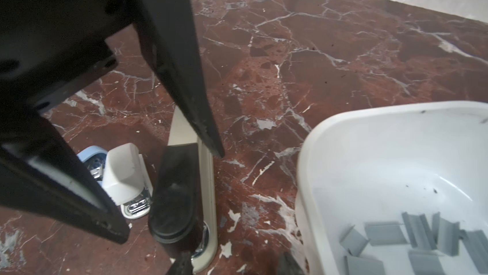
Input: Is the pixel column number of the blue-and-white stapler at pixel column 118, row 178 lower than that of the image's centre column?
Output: yes
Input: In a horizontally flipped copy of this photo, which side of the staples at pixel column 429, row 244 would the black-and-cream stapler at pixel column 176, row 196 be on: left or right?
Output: right
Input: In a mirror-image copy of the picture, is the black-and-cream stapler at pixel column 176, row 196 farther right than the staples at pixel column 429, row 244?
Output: yes
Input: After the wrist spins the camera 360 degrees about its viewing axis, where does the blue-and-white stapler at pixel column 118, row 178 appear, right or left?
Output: left
